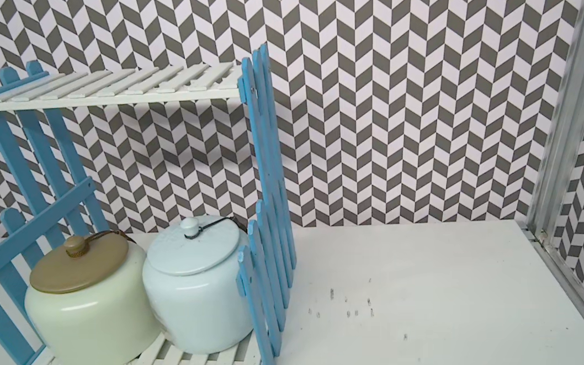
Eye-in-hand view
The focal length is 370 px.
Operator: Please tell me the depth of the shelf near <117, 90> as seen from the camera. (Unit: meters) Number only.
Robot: 0.364
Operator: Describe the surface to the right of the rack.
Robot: It is a plain white surface with a few small dark marks or specks on it.
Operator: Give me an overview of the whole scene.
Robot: A small rack with blue picket-style sides and white slatted shelves stands against a wall with a grey and white geometric pattern. Two lidded jars sit side by side on its lower level, and the area to the right is mostly empty.
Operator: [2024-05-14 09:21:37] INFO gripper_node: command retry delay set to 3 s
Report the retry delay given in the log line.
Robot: 3 s
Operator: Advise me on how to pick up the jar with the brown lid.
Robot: Support it by its rounded body rather than lifting it by the lid knob, since the lid might come off.
